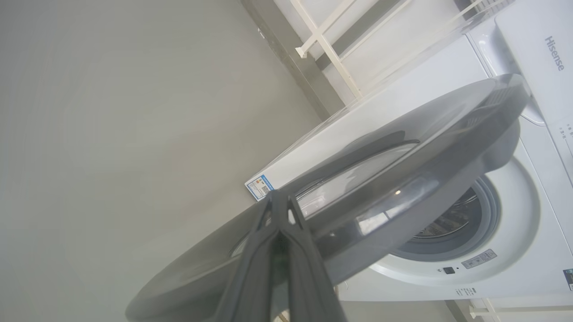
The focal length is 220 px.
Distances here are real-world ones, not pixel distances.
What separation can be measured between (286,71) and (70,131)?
3.754ft

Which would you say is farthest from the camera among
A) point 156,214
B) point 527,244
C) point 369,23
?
point 369,23

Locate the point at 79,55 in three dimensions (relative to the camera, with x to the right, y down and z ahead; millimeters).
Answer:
(-631, -357, 622)

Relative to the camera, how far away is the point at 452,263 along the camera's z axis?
56.5 centimetres

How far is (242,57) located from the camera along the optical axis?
1167 mm

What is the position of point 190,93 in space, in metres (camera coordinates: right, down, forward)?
(-0.383, -0.314, 0.850)

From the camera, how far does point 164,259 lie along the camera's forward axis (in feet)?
1.870

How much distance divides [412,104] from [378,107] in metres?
0.063

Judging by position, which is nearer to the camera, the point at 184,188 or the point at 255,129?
the point at 184,188

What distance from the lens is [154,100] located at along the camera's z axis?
29.00 inches

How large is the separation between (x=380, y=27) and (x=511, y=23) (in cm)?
112.7

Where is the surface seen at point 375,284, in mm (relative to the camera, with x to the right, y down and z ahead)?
(296, 375, 725)

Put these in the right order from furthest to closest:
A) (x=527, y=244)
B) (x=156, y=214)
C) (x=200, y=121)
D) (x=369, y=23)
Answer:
1. (x=369, y=23)
2. (x=200, y=121)
3. (x=156, y=214)
4. (x=527, y=244)

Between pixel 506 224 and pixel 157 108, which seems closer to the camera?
pixel 506 224

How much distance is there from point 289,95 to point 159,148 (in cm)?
82.7

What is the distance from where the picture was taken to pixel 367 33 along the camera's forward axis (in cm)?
126.1

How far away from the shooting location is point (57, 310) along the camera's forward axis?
0.399m

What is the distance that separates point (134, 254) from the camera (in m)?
0.529

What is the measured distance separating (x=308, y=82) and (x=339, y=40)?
1.129 ft

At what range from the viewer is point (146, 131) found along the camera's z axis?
0.676 meters

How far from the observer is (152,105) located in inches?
28.57

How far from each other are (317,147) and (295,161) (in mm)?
83

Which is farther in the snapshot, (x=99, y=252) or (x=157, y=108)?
(x=157, y=108)
